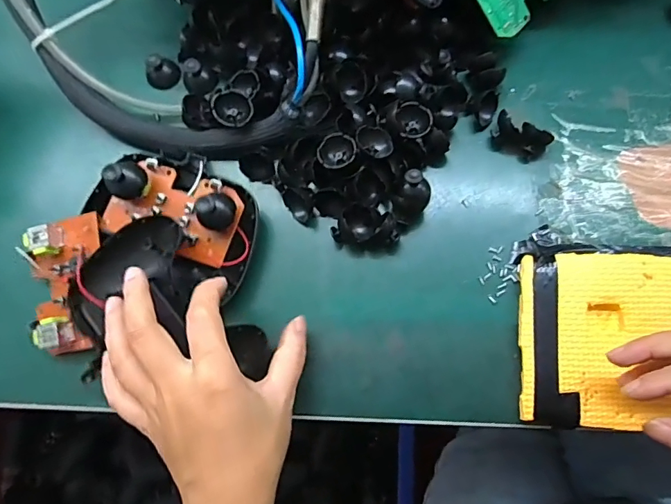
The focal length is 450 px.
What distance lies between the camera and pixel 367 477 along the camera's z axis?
0.628 metres

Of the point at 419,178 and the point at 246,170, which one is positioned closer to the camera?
the point at 419,178

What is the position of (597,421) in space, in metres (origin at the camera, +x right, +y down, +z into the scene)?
(0.173, 0.112, 0.270)

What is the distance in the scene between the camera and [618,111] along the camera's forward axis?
0.348 metres

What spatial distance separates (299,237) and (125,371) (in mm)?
140

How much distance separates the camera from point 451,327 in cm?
31.6

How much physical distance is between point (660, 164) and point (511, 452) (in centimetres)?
31.1

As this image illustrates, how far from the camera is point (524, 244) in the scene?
1.062ft

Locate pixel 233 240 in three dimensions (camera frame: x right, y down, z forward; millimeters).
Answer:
(-70, -7, 341)

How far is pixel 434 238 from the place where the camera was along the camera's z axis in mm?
339

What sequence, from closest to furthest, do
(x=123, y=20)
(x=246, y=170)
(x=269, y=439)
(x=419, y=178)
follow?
(x=269, y=439) → (x=419, y=178) → (x=246, y=170) → (x=123, y=20)

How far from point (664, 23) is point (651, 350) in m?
0.304

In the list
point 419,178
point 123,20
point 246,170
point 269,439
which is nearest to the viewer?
point 269,439

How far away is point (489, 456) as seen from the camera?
440mm

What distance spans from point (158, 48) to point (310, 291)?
0.888 feet

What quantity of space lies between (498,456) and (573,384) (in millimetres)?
203

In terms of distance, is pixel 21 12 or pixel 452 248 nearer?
pixel 452 248

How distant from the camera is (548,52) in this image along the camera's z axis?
0.369 metres

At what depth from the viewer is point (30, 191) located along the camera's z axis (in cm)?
42.1

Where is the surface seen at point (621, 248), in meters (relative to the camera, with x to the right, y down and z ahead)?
(0.218, -0.002, 0.315)

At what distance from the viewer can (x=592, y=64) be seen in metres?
0.366

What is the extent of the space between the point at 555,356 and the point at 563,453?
0.218 meters

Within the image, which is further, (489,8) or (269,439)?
(489,8)
